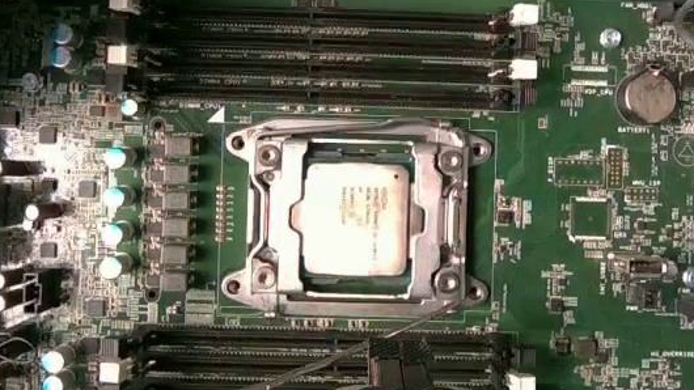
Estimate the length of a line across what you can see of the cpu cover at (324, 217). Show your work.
Real size: about 8.3 cm
Edge pixels: (248, 216), (465, 220)
Size in pixels = sqrt((465 - 248)^2 + (220 - 216)^2) = 217 px
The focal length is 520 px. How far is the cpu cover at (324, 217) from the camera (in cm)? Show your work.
Distance from the camera = focal length * real size / size in pixels = 520 * 8.3 / 217 = 19.9 cm
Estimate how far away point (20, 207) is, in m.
0.20
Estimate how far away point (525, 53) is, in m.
0.19
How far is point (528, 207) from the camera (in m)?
0.20
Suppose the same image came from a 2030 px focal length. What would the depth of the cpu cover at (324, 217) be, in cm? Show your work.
Distance from the camera = focal length * real size / size in pixels = 2030 * 8.3 / 217 = 77.6 cm
